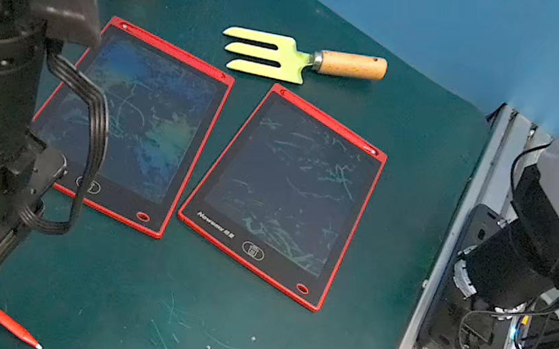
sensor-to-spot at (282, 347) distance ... 13.8 inches
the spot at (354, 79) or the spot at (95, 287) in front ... The spot at (95, 287)
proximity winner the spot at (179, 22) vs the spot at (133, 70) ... The spot at (133, 70)
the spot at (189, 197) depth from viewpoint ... 15.7 inches
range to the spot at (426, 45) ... 28.1 inches
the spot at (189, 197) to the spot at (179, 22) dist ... 8.9 inches
